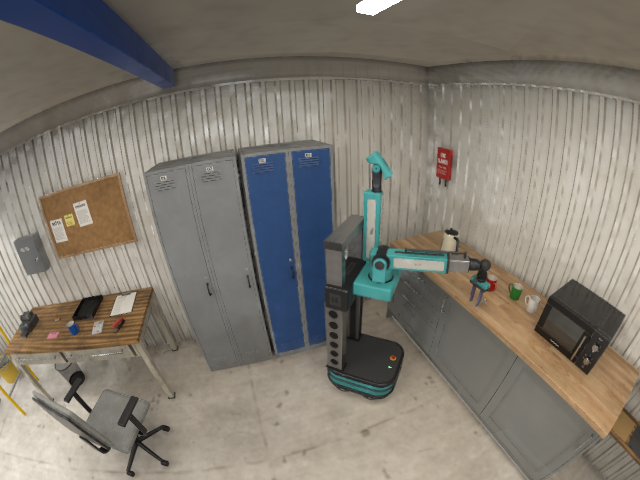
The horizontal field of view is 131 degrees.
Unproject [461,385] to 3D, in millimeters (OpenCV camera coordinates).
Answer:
(1071, 1101, 1724)

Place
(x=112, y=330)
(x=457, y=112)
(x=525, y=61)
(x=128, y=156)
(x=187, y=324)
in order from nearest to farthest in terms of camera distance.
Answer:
(x=525, y=61) → (x=112, y=330) → (x=128, y=156) → (x=457, y=112) → (x=187, y=324)

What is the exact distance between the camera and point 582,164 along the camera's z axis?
1.10 m

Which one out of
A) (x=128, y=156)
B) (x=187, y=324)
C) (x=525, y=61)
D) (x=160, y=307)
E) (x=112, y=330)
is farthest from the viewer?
(x=187, y=324)

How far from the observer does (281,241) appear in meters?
1.93

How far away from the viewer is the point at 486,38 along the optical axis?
3.450ft

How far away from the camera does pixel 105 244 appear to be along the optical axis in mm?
1898

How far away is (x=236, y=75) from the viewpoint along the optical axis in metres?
1.78

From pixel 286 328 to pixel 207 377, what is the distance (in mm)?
887

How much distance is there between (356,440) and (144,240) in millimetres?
2285

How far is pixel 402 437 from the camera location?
1605 mm

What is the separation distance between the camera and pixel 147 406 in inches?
54.98

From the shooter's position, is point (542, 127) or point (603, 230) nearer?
point (603, 230)

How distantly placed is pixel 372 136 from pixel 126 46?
2.03 metres

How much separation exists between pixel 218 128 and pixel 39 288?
2.46 m

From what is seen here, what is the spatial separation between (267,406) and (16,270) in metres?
2.85

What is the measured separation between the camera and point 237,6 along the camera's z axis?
30.74 inches

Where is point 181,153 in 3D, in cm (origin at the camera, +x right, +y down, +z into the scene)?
(-105.3, -65.8, 187.2)

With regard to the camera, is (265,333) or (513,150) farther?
(265,333)

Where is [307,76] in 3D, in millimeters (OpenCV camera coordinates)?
(-99, -1295, 1948)

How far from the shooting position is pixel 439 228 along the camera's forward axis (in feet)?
8.65

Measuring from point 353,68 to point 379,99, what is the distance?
36.3cm
